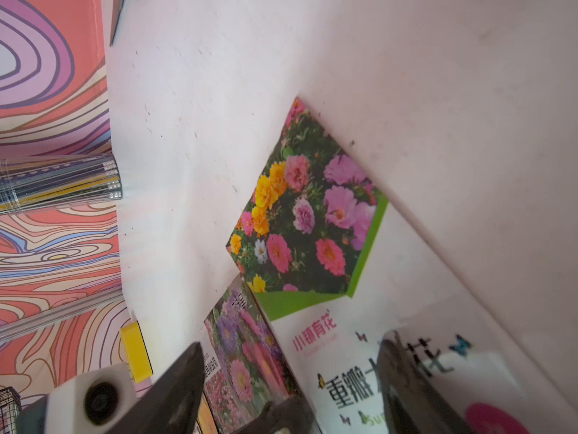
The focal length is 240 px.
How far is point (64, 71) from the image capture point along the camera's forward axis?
378 millimetres

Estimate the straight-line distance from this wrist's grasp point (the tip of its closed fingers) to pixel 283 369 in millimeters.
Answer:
81

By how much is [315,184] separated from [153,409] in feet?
0.29

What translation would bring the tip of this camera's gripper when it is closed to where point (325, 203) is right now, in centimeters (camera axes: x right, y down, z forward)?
(1.3, -5.6, 1.1)

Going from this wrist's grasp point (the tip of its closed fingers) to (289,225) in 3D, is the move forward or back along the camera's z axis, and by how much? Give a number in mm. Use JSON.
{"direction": "forward", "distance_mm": 32}

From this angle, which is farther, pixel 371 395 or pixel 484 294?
pixel 371 395

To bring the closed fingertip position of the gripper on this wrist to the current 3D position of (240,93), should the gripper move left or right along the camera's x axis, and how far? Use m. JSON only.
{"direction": "left", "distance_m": 0.029}

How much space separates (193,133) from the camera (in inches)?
7.46

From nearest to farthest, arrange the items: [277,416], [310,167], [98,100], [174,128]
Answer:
1. [310,167]
2. [277,416]
3. [174,128]
4. [98,100]

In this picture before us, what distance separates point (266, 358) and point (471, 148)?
172mm

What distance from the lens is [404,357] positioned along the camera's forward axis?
8.3 centimetres

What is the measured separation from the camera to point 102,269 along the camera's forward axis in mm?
782

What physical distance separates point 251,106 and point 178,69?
0.10 m

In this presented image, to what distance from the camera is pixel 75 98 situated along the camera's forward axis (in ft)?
1.35

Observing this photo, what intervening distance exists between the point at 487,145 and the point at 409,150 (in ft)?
0.07

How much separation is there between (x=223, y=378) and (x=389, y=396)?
227 millimetres

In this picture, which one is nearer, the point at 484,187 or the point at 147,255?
the point at 484,187

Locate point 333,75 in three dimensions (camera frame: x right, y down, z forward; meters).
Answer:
(0.017, -0.050, 0.091)

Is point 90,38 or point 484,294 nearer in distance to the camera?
point 484,294

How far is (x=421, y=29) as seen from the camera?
2.66 inches

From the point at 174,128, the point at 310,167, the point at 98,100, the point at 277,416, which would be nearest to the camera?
the point at 310,167

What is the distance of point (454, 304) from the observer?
0.250 feet

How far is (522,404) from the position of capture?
68 mm

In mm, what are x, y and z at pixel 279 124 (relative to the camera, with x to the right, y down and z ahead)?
(-5, -42, 118)

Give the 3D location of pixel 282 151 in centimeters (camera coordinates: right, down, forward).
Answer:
(-0.3, -3.0, 12.0)

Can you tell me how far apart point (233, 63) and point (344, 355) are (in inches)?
6.05

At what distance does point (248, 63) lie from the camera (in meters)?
0.12
